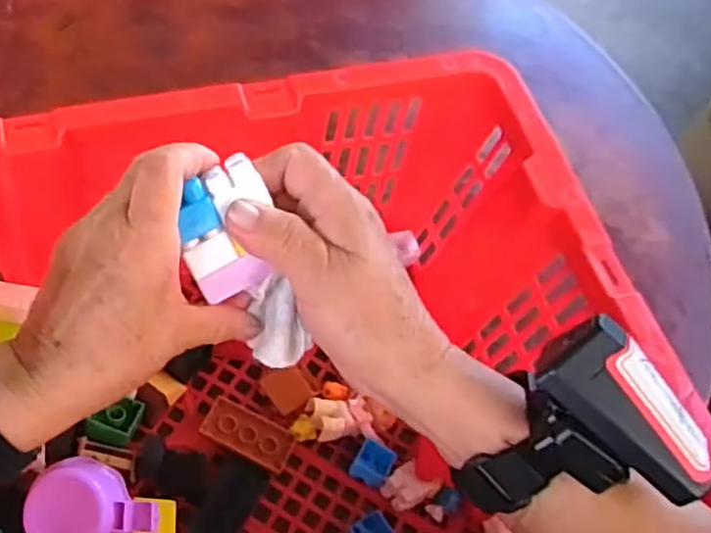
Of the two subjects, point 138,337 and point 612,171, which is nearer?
point 138,337

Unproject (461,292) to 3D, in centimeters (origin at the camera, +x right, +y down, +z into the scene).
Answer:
(6.9, 2.2, 55.7)

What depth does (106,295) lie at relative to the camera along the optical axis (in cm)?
28.6

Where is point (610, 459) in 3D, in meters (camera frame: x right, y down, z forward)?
(0.091, 0.075, 0.296)

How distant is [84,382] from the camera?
0.28m

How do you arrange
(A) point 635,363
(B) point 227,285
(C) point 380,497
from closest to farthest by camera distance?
(A) point 635,363 → (B) point 227,285 → (C) point 380,497

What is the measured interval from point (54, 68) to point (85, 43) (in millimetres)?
43

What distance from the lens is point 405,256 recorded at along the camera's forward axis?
608 mm

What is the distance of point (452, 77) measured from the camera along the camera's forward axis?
0.51 metres

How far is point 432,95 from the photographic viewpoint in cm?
51.5

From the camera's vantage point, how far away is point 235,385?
0.52 m

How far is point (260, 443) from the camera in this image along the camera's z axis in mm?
485

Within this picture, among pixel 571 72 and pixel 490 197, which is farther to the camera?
pixel 571 72

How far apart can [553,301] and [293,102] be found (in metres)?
0.20

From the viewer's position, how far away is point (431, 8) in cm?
78.3

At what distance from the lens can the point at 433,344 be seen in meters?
0.31

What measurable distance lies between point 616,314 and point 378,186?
194mm

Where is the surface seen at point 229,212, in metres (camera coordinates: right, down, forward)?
(-0.057, -0.023, 0.316)

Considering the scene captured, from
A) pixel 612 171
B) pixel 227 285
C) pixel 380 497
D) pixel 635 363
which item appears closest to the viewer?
pixel 635 363

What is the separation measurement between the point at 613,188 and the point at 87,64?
1.605 feet

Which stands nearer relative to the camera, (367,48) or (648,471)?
(648,471)

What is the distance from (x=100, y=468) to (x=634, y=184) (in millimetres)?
529

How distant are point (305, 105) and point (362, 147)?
67 millimetres
